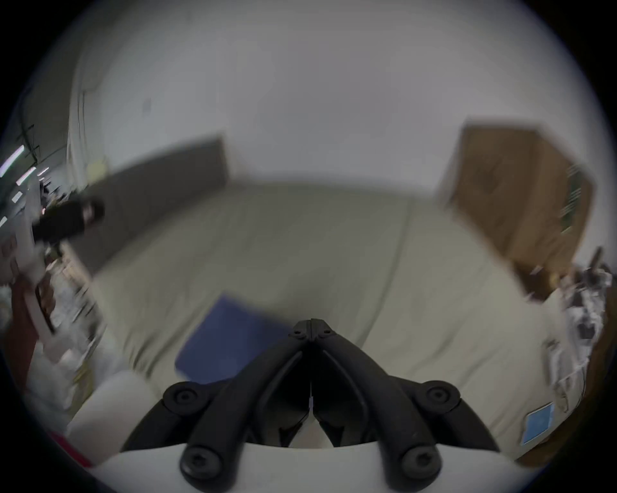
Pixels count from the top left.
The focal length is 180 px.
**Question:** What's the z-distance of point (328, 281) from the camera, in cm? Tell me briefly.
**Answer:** The z-distance from the camera to point (328, 281) is 37.0 cm.

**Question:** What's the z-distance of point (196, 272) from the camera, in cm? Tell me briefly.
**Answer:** The z-distance from the camera to point (196, 272) is 40.7 cm.

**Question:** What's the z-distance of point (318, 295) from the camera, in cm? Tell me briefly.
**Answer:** The z-distance from the camera to point (318, 295) is 34.5 cm.

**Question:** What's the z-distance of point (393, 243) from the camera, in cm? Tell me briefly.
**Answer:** The z-distance from the camera to point (393, 243) is 45.9 cm.

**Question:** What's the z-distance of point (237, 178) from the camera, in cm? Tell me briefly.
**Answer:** The z-distance from the camera to point (237, 178) is 111.4 cm.

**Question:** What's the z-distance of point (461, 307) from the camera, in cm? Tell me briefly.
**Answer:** The z-distance from the camera to point (461, 307) is 27.9 cm.

